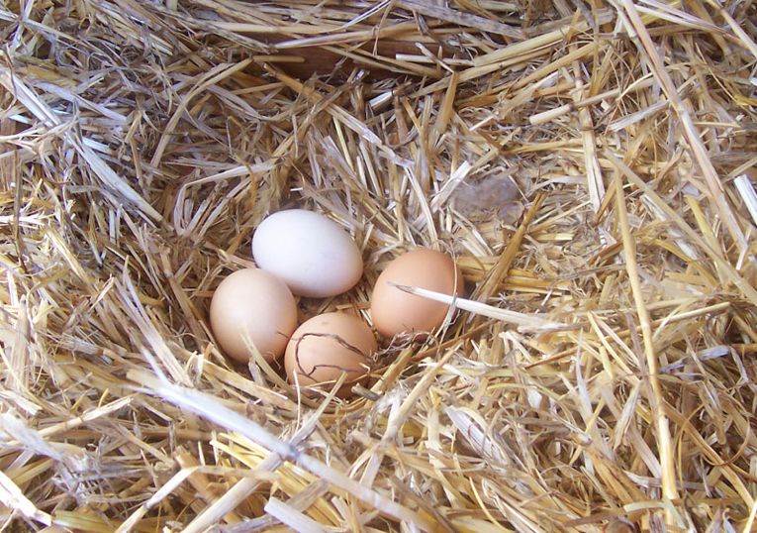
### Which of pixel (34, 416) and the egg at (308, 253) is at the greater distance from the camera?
egg at (308, 253)

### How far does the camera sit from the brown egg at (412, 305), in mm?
399

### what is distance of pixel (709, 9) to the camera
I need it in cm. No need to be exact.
40

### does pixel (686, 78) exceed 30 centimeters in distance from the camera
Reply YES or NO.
YES

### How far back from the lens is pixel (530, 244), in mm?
426

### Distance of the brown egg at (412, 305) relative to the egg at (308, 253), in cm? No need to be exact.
6

